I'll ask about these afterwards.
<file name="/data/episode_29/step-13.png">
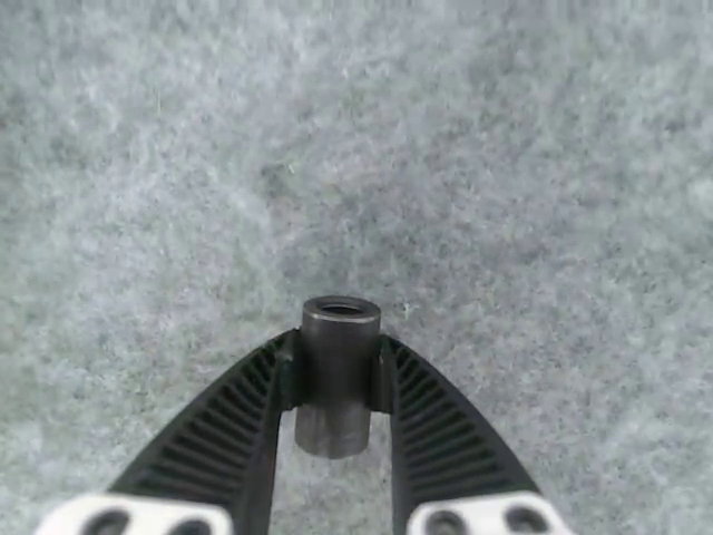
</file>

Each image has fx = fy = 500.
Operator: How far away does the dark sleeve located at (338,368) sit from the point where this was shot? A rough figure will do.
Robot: From the lens, the dark sleeve located at (338,368) is about 12 centimeters away.
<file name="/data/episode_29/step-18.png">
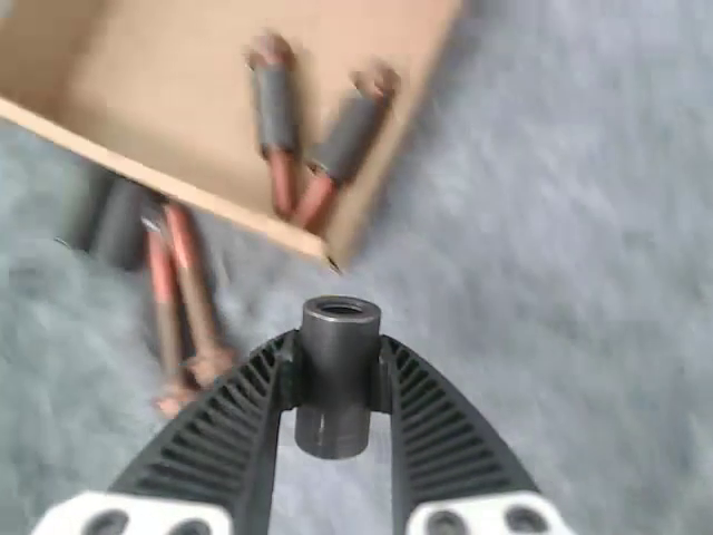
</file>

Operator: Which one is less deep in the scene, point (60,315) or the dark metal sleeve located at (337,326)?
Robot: Comparing point (60,315) and the dark metal sleeve located at (337,326), the smaller distance from the camera belongs to the dark metal sleeve located at (337,326).
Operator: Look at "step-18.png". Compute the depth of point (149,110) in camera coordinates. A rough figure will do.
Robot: The distance between the camera and point (149,110) comes out to 23 centimeters.
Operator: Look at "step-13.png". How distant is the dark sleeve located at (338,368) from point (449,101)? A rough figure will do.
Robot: The dark sleeve located at (338,368) lies at a distance from point (449,101) of about 8 centimeters.
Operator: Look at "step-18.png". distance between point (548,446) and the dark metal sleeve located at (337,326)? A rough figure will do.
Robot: From point (548,446) to the dark metal sleeve located at (337,326) it is 11 centimeters.
